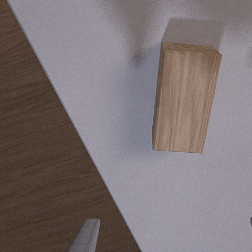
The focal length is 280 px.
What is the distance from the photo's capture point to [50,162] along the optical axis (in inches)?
48.74

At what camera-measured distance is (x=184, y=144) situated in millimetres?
173

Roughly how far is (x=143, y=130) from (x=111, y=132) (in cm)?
2.4

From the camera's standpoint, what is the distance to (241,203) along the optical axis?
228 millimetres

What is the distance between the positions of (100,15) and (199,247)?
0.218m

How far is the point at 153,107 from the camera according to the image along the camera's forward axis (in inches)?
7.66

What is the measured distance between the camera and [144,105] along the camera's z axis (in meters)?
0.194

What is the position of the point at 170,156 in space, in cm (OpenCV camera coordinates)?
(3.5, 2.3, 21.2)

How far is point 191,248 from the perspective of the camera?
256 mm

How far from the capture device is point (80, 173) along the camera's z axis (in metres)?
1.252

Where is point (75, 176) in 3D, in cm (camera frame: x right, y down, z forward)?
(-22.3, 22.6, 126.3)

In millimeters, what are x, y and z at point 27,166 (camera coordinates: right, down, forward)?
(-423, 174, 1252)

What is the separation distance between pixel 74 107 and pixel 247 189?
0.509 feet

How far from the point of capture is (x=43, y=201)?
133.7cm

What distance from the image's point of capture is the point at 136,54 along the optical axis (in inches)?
7.05
